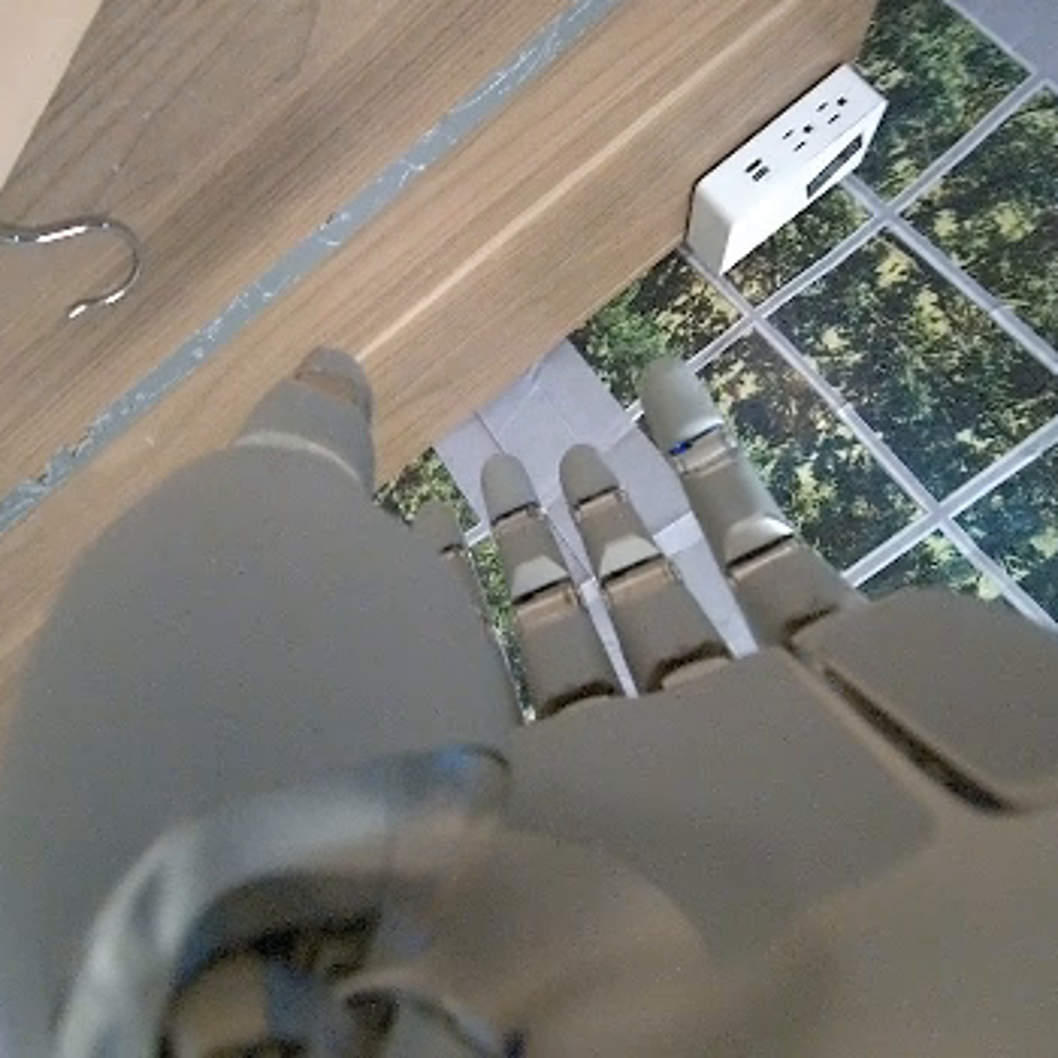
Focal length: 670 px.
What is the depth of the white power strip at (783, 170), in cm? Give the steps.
Physical size ≈ 6.8 cm
Edge pixels: (756, 136), (809, 202)
Size in pixels = √((809 − 756)² + (202 − 136)²) = 85 px
Depth = focal length × physical size / size in pixels = 670 × 6.8 / 85 = 53.6 cm
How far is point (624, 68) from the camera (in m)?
0.38
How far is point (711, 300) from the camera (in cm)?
57.8
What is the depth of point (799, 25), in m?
0.44
